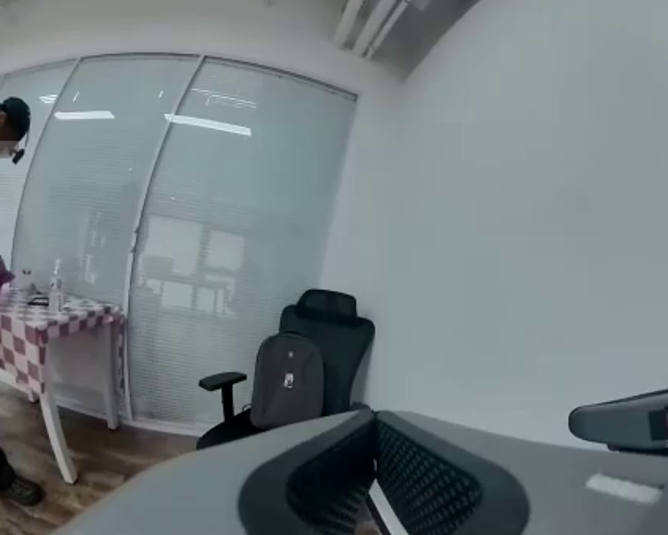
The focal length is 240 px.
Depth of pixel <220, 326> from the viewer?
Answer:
It's roughly 1305 millimetres from the lens.
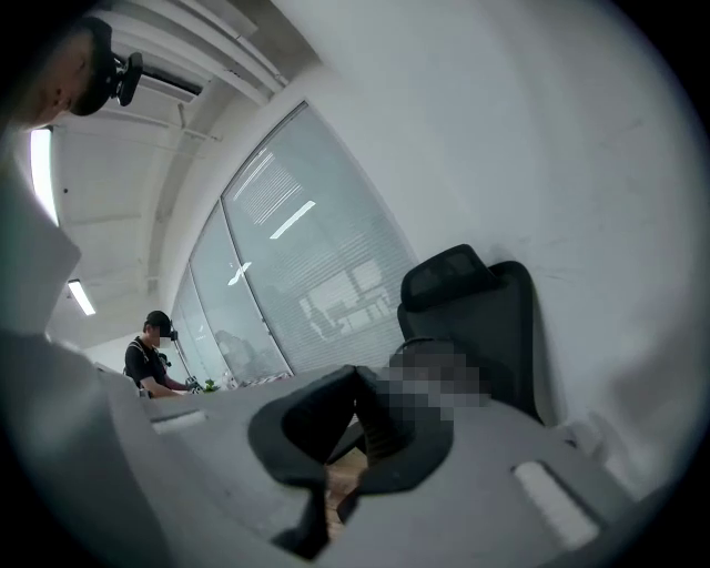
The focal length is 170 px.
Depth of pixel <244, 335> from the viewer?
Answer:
It's roughly 1269 millimetres from the lens.
